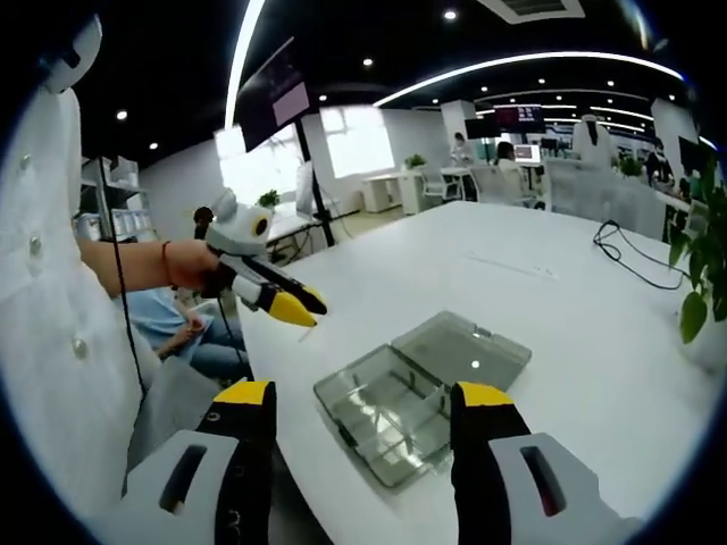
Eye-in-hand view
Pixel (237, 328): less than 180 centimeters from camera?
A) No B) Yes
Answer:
B)
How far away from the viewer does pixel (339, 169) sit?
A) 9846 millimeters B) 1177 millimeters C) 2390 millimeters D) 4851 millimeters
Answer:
D)
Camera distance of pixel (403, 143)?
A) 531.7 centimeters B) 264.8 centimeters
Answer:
A)
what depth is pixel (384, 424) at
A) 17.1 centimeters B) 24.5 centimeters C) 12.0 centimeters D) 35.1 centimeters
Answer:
B)
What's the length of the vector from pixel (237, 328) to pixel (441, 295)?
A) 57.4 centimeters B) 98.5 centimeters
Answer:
B)
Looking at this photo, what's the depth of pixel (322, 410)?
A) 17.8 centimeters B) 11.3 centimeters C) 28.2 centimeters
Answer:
C)
